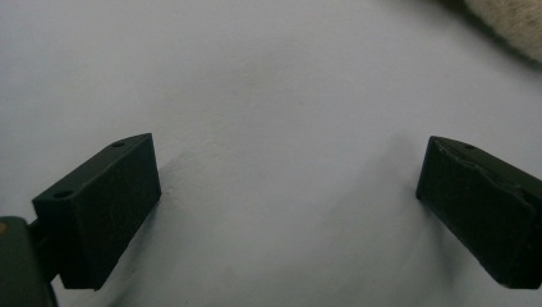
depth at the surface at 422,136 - 11.1 centimeters
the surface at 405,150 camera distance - 10.8 centimeters
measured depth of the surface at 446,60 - 12.8 centimeters
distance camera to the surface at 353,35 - 13.2 centimeters
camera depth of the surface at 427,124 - 11.3 centimeters
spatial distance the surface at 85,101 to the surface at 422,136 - 13.8 centimeters
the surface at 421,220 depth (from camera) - 9.7 centimeters
